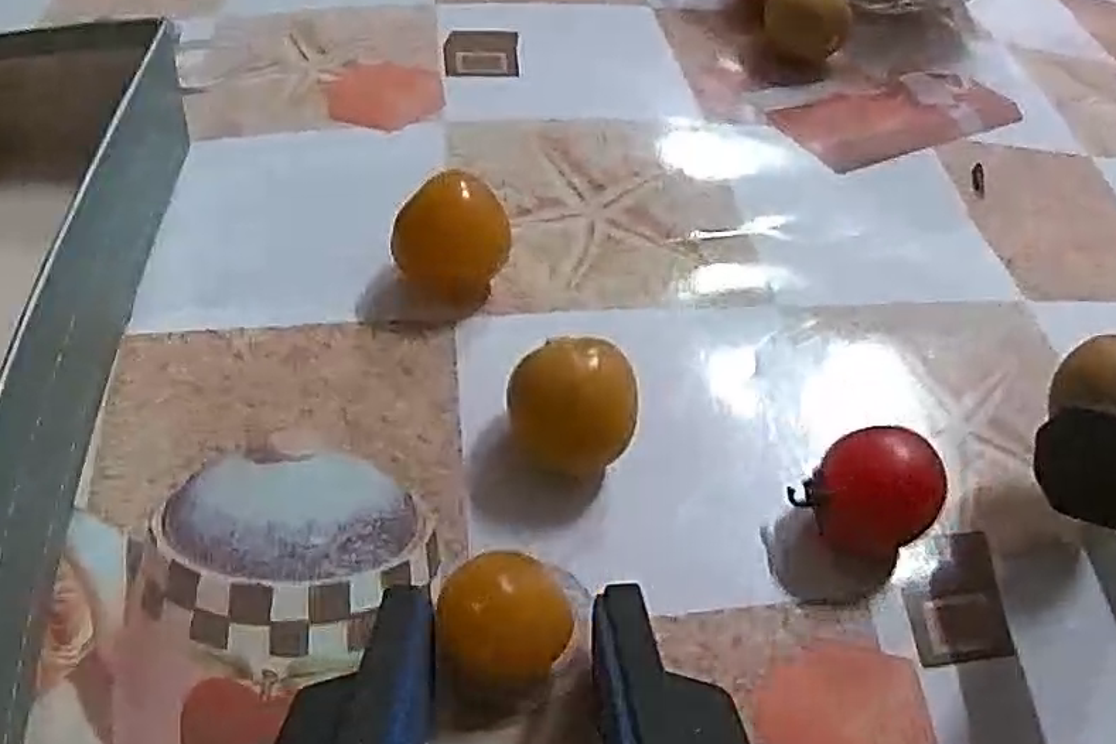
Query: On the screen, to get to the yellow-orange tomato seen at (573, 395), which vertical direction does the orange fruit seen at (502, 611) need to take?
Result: up
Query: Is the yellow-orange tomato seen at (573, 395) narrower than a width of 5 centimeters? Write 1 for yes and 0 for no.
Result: 1
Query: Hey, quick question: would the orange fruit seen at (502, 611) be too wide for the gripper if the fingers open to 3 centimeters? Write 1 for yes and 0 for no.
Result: 0
